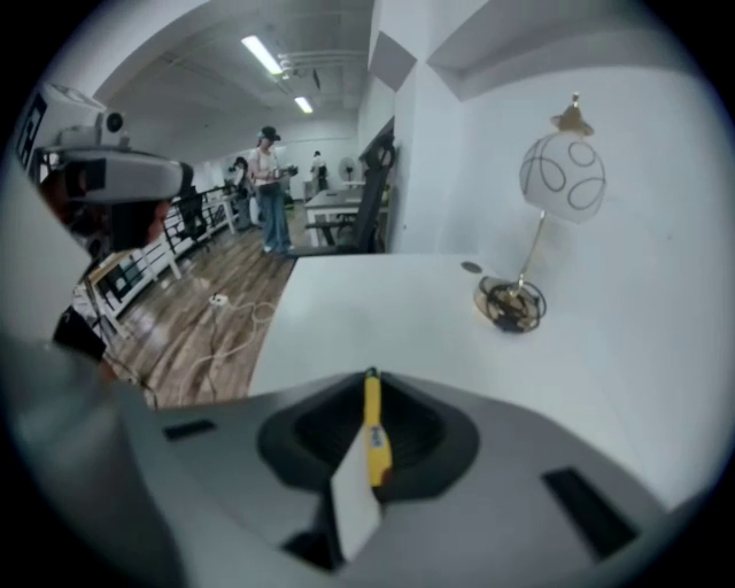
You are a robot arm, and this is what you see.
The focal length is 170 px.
Q: Tell me the distance between the camera and pixel x=441, y=163.
(A) 61.1 cm
(B) 115.9 cm
A: (A) 61.1 cm
Q: I need to know: is pixel x=404, y=133 nearer the camera than pixel x=519, y=190 is?
(A) No
(B) Yes
A: (A) No
Q: Pixel x=524, y=291 or pixel x=450, y=236, farther from camera?
(A) pixel x=450, y=236
(B) pixel x=524, y=291
A: (A) pixel x=450, y=236
Q: Pixel x=397, y=149 or pixel x=384, y=280, which one's closer?
(A) pixel x=397, y=149
(B) pixel x=384, y=280
A: (B) pixel x=384, y=280
